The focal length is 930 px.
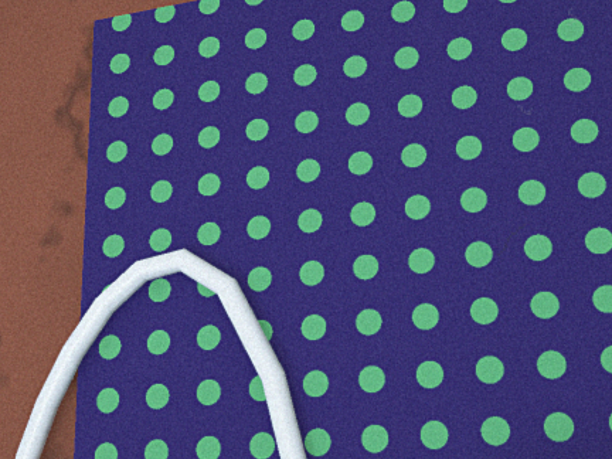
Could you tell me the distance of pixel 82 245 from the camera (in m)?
0.198

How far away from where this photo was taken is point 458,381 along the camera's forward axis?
6.53 inches

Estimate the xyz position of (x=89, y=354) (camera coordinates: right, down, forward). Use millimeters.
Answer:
(-44, 26, 189)

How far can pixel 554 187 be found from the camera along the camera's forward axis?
6.75 inches

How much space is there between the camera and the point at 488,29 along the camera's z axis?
185 millimetres

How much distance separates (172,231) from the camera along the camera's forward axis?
0.192 meters

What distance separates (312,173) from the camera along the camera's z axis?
18.7cm

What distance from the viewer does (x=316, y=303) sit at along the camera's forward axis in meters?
0.178

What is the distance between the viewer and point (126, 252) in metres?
0.194

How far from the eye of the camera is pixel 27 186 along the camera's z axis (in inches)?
8.15
